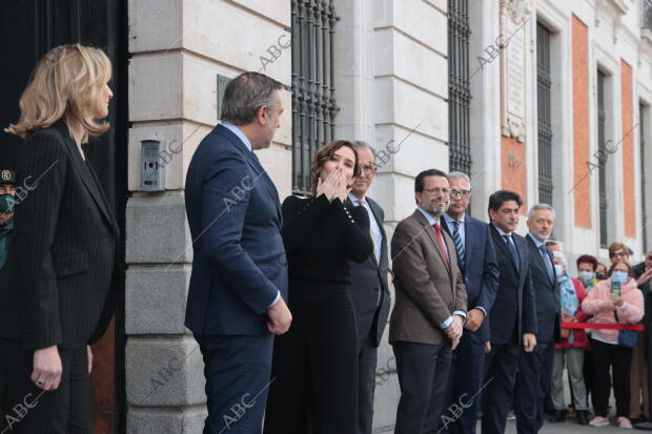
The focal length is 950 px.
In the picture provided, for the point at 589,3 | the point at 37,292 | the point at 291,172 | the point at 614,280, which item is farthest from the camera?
the point at 589,3

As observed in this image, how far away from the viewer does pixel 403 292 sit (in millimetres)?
6453

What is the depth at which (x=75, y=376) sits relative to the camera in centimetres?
333

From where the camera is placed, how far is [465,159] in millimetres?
12250

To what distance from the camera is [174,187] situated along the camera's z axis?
6.34 m

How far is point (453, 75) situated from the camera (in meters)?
12.0

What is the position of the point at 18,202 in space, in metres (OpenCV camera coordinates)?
(-1.15, -0.05, 3.52)

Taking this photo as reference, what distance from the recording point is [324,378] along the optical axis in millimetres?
4633

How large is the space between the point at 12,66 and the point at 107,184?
109 centimetres

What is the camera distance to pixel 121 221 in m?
6.48

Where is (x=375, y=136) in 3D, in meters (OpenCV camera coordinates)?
(0.49, -0.79, 9.27)

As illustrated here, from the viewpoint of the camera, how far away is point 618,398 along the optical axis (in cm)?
1024

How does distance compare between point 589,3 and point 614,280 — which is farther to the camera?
point 589,3

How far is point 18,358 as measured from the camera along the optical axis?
325cm

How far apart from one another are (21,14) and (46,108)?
340 cm

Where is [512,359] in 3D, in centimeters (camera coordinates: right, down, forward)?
(151, 116, 763)

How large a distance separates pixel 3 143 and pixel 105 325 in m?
3.30

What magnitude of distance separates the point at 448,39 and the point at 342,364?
25.9 feet

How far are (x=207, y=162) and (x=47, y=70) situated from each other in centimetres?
86

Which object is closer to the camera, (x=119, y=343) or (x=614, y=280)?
(x=119, y=343)

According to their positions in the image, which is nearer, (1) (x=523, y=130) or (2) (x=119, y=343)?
(2) (x=119, y=343)

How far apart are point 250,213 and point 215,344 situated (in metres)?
0.58

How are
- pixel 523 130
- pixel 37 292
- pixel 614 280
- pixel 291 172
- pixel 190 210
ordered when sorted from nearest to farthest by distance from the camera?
pixel 37 292
pixel 190 210
pixel 291 172
pixel 614 280
pixel 523 130
